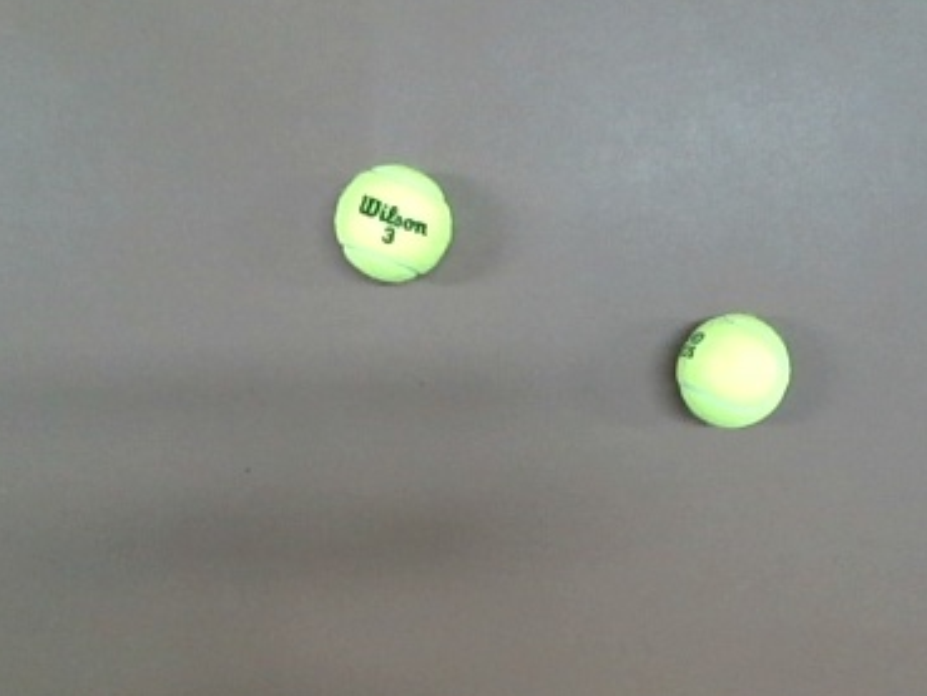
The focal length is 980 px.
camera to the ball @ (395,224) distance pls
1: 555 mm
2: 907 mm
1
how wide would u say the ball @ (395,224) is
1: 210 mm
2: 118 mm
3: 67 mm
3
